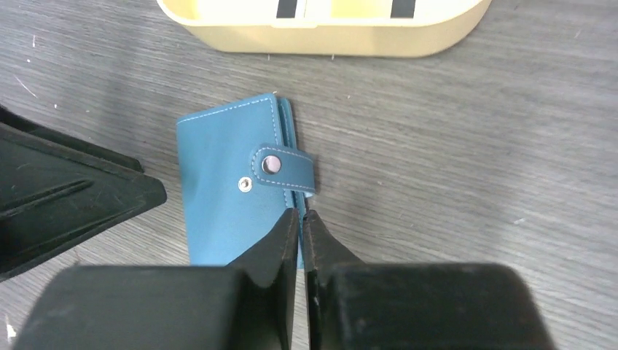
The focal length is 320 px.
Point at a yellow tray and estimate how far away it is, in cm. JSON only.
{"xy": [337, 27], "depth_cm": 15.1}
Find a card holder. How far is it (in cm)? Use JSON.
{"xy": [224, 141], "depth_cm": 19.3}
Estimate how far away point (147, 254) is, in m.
0.223
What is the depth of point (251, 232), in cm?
18.3
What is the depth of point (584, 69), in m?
0.156
